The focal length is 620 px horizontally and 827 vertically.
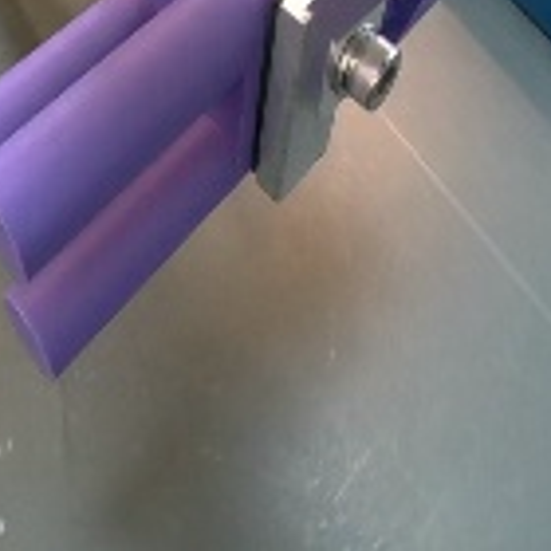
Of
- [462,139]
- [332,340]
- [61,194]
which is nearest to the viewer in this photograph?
[61,194]

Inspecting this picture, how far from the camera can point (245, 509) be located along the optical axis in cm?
21.0

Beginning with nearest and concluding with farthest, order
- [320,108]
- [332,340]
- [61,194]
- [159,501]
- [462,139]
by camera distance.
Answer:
1. [61,194]
2. [320,108]
3. [159,501]
4. [332,340]
5. [462,139]

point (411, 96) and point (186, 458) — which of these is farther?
point (411, 96)

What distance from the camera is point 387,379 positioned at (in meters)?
0.234

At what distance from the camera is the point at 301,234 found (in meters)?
0.257

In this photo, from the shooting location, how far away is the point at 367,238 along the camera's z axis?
0.259m

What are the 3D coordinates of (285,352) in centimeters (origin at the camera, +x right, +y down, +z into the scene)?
(0.3, 2.1, 23.5)

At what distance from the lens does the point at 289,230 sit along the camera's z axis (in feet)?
0.844

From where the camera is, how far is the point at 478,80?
0.301 meters

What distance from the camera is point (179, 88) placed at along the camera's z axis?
10.4cm

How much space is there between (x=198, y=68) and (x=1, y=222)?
1.60 inches

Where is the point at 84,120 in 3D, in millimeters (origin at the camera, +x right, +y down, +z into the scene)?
(-30, -18, 93)

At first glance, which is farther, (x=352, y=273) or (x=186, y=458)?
(x=352, y=273)

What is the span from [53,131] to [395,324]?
0.574 feet

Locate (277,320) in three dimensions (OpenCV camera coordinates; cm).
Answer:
(0.0, 1.3, 24.0)

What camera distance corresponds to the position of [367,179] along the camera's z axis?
0.271m

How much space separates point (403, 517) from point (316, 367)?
1.85 inches

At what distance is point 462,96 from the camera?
0.296m

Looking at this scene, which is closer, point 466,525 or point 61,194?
point 61,194

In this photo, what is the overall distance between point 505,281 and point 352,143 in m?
0.075

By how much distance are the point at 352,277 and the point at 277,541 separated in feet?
0.271

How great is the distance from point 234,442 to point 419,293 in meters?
0.085
